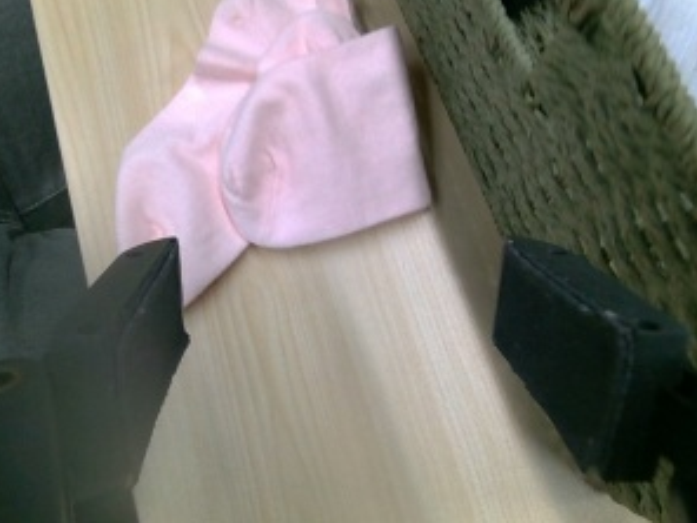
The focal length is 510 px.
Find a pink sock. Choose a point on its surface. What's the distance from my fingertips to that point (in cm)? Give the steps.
Where the fingertips would meet: at (333, 269), depth ≈ 11.2 cm
Pink sock: at (323, 175), depth ≈ 22.0 cm
Forward = object depth - fingertip depth = 22.0 - 11.2 = 10.8 cm
Right of the fingertips ≈ 0.4 cm
Down from the fingertips ≈ -3.4 cm
Distance = √(forward² + right² + down²) = √(10.8² + 0.4² + (-3.4)²) = 11.3 cm
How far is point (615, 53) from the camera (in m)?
0.117
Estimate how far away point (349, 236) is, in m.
0.231
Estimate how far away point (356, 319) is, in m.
0.224
